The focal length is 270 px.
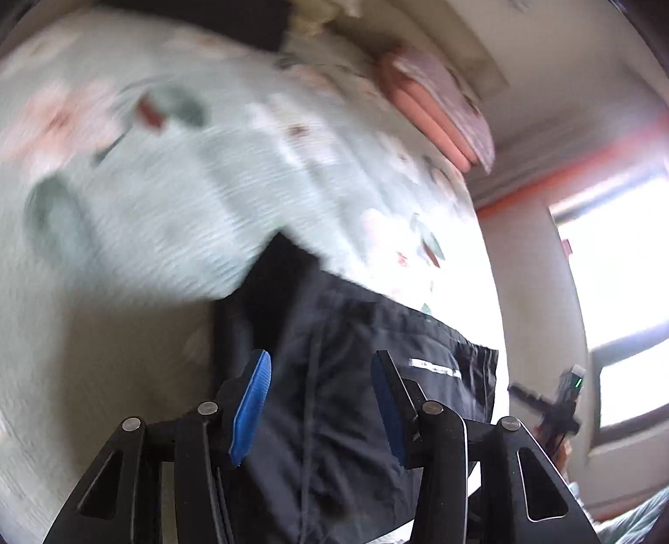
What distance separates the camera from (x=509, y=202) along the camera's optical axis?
154.9 centimetres

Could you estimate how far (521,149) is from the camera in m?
1.471

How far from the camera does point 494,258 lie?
5.445ft

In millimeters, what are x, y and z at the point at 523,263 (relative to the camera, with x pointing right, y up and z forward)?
(1273, 68, 1477)

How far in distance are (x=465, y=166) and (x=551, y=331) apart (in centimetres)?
111.0

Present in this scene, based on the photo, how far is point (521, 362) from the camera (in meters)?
1.300

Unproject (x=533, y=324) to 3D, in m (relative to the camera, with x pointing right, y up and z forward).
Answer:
(1.261, -0.312, 1.324)

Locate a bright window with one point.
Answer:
(626, 302)

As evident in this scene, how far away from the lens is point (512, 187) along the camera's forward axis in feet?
4.982

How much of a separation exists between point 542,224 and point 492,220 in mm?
395

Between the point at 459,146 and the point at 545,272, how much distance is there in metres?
1.001

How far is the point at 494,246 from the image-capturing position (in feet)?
5.502

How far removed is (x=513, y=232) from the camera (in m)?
1.570

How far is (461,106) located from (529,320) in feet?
4.272

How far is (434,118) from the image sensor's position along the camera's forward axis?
97.2 cm
